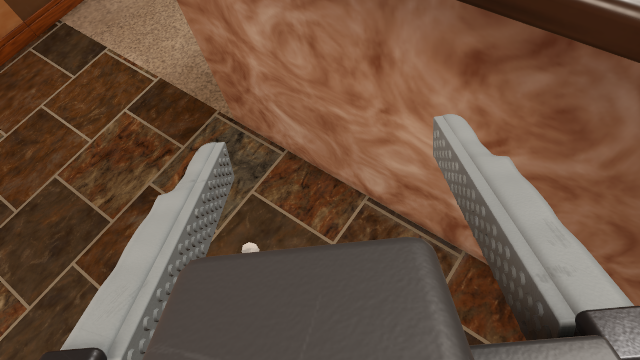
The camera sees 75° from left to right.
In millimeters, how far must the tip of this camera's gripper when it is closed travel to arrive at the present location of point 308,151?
1227

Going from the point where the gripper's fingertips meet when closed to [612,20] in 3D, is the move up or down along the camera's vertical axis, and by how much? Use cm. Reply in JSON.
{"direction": "up", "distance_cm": 7.5}

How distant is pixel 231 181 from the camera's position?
0.167 m

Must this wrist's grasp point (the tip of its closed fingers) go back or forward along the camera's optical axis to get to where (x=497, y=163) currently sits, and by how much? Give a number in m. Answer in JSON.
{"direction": "back", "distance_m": 0.045}

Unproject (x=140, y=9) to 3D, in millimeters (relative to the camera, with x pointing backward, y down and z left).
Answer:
(-1969, -798, 840)

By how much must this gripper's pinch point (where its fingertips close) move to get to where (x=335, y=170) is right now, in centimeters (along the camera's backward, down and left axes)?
(-120.9, -1.8, -4.7)

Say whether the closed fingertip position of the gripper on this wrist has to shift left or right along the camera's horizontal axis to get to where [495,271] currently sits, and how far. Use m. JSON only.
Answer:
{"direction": "right", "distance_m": 0.040}

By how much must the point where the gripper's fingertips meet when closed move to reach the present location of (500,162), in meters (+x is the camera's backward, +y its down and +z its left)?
(0.045, 0.008, -0.049)

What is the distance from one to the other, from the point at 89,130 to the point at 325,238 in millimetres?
1047

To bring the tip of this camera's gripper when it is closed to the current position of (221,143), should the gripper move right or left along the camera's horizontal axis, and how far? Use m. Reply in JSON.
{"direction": "left", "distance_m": 0.043}

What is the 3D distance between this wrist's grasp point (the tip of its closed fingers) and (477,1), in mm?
175

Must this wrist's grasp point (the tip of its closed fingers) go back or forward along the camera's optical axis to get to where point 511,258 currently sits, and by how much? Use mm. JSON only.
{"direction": "back", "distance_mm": 73}

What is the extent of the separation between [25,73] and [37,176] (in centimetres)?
58.5

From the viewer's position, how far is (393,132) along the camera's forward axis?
982mm

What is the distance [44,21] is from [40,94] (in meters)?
0.423

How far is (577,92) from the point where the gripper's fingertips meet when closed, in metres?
0.577

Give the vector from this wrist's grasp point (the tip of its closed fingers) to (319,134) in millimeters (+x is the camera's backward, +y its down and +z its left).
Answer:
(-1069, -121, 5)

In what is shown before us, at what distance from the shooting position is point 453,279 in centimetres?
121.9

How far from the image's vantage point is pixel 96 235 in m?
1.424

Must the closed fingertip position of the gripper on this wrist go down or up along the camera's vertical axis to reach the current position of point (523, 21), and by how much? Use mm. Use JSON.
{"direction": "up", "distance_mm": 87}
